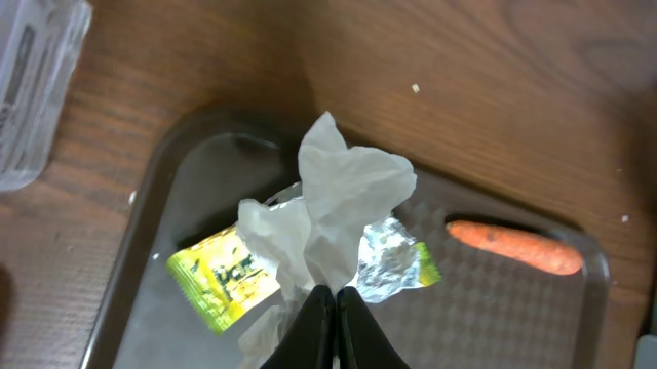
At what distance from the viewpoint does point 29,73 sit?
16.8cm

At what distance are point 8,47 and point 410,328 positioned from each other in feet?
0.968

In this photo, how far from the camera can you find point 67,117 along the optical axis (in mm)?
178

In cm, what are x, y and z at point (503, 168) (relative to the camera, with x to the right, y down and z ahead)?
(15.2, -1.5, 29.4)

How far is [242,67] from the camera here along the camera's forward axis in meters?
0.212

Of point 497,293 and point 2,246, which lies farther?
point 497,293

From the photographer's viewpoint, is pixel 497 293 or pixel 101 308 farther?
pixel 497 293

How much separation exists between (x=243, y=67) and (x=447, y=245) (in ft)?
0.659

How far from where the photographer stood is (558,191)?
0.320 metres

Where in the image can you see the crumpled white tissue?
[344,195]

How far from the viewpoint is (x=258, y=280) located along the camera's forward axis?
203mm

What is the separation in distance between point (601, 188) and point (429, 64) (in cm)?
23.9

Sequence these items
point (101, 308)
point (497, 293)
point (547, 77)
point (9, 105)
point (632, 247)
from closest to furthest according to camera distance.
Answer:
1. point (9, 105)
2. point (101, 308)
3. point (497, 293)
4. point (547, 77)
5. point (632, 247)

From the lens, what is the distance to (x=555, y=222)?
0.301 meters

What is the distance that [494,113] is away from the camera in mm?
290

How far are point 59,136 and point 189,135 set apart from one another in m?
0.065

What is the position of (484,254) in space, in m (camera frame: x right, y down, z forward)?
(0.129, 0.058, 0.280)

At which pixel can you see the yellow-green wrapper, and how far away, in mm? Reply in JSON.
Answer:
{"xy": [219, 276], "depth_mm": 193}

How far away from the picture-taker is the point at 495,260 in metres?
0.285
